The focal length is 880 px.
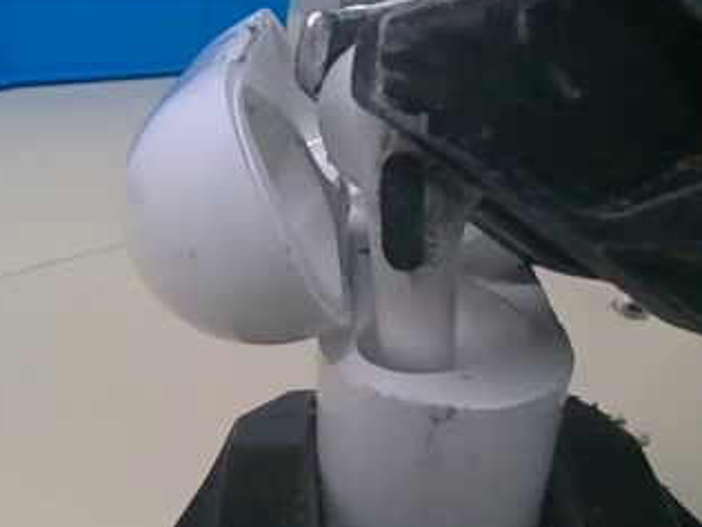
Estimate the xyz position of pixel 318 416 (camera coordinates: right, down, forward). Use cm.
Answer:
(-0.3, 1.3, 7.2)

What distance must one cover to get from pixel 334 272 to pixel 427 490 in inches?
0.71

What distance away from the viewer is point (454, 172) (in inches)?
2.29

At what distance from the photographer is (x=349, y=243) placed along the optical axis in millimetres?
71

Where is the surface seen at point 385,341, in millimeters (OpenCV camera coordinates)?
(3, 6, 66)

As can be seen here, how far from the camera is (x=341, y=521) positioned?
0.231 feet

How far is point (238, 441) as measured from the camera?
74 mm

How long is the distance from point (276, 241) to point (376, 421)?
0.050 ft

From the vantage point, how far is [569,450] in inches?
2.82

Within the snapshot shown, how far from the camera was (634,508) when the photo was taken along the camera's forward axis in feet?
0.22

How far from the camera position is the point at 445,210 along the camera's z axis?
0.06 meters

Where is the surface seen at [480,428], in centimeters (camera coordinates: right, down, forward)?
(0.9, 1.2, 6.3)

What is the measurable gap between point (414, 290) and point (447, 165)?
0.01 metres

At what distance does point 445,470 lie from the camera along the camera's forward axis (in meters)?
0.06

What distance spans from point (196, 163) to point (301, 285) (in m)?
0.01

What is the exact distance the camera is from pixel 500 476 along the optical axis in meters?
0.07

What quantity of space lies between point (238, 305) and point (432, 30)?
0.02 metres
